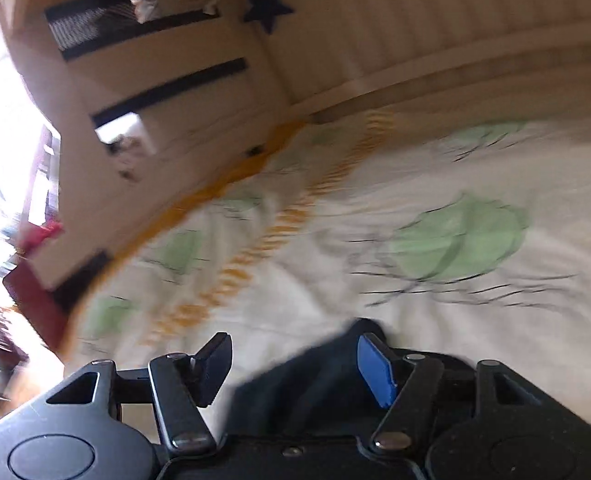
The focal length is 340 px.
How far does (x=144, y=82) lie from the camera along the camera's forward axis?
1016mm

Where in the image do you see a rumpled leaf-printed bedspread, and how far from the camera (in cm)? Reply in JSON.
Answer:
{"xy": [451, 200], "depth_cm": 56.2}

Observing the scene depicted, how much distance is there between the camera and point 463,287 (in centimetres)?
37.0

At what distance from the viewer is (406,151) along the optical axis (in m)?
0.887

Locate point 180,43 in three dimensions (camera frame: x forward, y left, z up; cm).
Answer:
(110.9, 43.4, 76.0)

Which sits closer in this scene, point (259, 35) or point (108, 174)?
point (108, 174)

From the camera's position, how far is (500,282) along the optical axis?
1.121 ft

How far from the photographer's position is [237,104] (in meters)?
1.303

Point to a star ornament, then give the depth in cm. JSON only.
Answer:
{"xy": [266, 7], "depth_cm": 121.7}

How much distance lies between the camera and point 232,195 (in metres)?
0.995

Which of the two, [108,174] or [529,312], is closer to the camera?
[529,312]

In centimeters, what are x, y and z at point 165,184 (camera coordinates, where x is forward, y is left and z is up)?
(105.7, 42.4, 18.4)

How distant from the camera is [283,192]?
3.065 ft

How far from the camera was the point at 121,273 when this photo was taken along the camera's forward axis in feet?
2.424

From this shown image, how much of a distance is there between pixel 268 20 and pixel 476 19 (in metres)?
0.846

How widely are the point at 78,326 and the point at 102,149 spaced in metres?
0.551

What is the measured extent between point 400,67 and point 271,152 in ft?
1.921

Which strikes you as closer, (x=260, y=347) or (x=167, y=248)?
(x=260, y=347)

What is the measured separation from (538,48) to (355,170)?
75.4 cm
